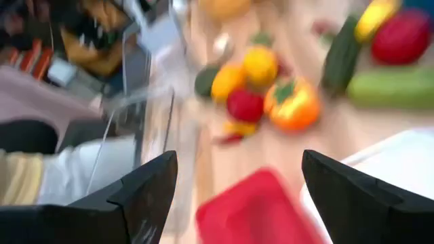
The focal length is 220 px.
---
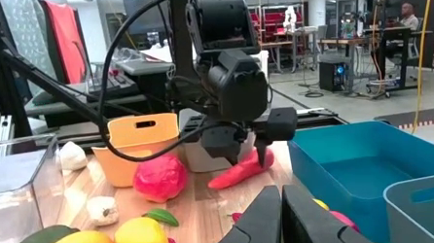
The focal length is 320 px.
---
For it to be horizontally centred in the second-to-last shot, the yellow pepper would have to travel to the left.
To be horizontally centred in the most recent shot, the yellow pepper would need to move right.
